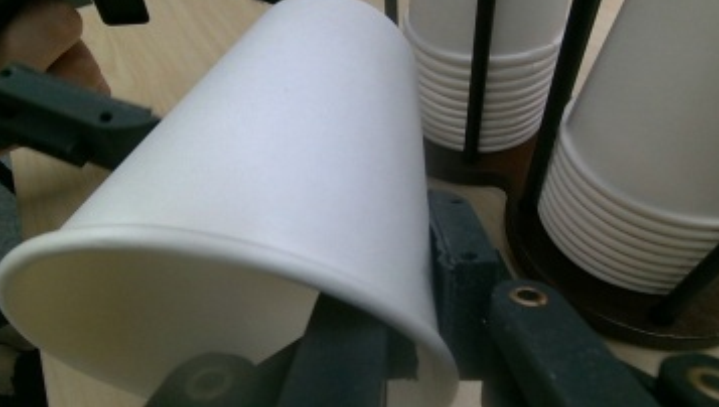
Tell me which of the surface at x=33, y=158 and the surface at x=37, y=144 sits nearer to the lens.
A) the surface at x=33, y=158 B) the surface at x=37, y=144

B

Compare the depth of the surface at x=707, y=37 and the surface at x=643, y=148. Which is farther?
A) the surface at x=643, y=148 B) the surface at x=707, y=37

A

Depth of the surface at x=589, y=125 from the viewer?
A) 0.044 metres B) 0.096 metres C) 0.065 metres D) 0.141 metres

D

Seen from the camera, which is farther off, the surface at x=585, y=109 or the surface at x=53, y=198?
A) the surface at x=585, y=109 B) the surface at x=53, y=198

B

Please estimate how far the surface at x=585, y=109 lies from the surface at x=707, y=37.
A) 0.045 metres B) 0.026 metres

A

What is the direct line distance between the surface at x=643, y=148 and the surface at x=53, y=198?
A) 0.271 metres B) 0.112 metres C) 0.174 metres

A

